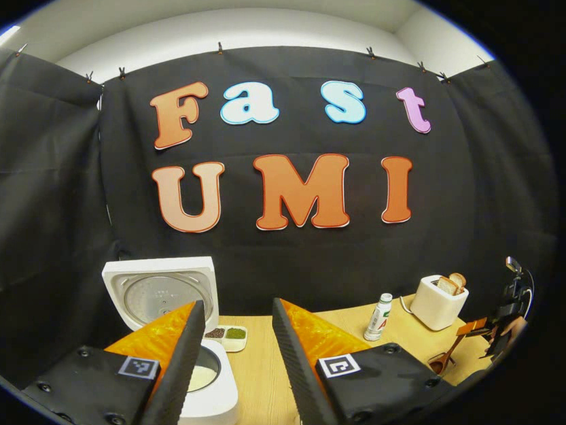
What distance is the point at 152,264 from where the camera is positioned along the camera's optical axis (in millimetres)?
364

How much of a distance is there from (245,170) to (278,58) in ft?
2.08

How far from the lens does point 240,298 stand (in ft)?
2.88

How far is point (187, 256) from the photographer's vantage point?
2.812ft

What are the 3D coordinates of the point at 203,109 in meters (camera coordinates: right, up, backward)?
(-0.309, 0.495, -0.774)

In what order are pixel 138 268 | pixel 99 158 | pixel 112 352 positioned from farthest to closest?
pixel 99 158
pixel 138 268
pixel 112 352

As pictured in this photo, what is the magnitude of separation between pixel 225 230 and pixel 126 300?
52.2cm

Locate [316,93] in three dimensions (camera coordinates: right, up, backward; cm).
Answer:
(17.1, 55.7, -78.1)

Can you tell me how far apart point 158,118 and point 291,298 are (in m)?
1.08

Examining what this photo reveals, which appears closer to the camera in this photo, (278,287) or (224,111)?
(224,111)

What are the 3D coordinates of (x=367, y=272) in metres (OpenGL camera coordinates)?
(0.382, -0.289, -0.878)

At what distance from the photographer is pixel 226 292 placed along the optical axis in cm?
87.2

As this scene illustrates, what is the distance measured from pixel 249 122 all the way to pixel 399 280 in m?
1.03

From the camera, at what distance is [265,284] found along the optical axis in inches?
34.20

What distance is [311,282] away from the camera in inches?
34.42

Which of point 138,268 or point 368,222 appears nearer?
point 138,268

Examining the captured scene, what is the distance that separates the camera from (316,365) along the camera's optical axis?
0.07 metres

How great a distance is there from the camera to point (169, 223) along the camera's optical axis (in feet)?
2.76

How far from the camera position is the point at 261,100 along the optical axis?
0.78 metres

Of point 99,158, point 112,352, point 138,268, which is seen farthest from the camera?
point 99,158

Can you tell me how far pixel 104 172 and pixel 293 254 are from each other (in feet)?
3.30

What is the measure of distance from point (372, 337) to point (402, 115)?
101.1 centimetres

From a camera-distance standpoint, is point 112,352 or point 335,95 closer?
point 112,352
